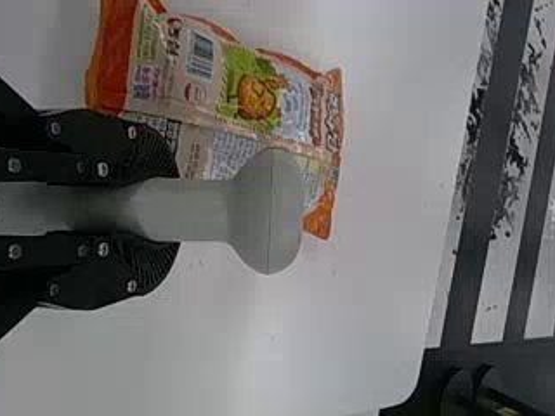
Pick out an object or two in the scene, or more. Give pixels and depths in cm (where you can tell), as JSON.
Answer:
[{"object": "scanner", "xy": [269, 210]}, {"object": "bag", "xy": [257, 92], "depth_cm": 28.9}]

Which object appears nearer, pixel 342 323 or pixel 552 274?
pixel 342 323

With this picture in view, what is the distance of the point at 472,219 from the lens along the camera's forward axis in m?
2.00

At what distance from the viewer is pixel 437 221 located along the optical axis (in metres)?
0.54

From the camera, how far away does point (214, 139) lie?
0.924ft

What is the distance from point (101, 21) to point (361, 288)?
14.97 inches

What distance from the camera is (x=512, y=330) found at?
2421 millimetres

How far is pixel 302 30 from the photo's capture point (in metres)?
0.38

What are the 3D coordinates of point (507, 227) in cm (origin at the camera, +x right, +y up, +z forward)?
(140.8, -12.3, 223.3)

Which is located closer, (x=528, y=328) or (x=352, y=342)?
(x=352, y=342)

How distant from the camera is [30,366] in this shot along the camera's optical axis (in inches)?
11.01

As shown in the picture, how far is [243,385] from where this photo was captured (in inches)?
15.02

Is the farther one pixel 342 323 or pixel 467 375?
pixel 467 375

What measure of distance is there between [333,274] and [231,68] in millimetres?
260

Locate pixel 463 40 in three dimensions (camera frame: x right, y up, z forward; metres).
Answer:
(0.273, 0.246, 0.536)

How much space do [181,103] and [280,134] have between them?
0.08 metres

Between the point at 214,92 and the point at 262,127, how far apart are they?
0.151 feet

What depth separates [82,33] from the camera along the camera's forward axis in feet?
0.90
